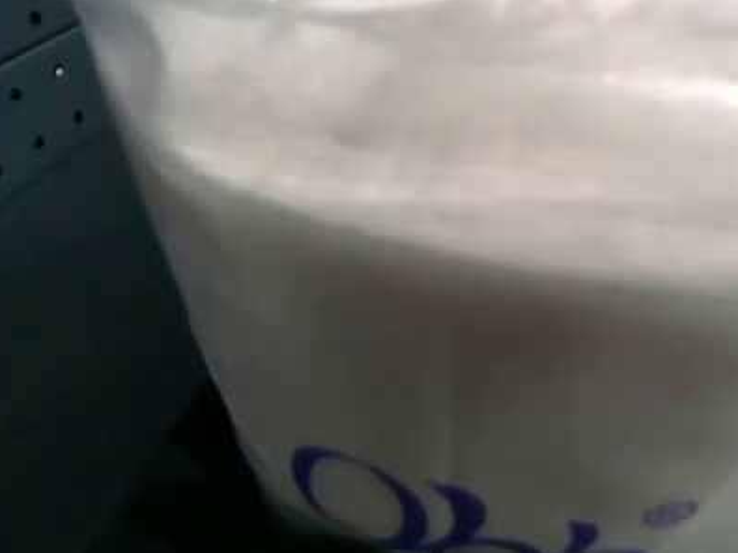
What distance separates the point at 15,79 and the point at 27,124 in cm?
2.0

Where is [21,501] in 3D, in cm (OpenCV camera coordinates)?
(-11.1, 7.3, 21.3)

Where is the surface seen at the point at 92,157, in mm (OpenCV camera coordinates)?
(-138, -60, 331)

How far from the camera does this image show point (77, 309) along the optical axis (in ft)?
0.89

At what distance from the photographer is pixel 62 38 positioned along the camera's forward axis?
0.32 meters

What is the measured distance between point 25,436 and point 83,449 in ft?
0.07

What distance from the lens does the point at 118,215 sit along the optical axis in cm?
30.7

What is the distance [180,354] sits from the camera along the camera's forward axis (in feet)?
0.85

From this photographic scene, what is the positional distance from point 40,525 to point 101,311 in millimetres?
90

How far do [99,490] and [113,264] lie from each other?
0.11 meters

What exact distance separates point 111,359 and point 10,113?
13.1cm

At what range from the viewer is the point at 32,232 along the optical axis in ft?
0.97

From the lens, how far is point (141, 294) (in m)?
0.28

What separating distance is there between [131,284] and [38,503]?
97mm

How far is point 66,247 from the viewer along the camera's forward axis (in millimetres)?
292

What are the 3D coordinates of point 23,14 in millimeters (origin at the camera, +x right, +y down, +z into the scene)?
(-154, -119, 300)

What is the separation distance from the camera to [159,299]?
27.6 centimetres

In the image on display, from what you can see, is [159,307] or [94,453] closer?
[94,453]

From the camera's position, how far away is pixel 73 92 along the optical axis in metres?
0.33
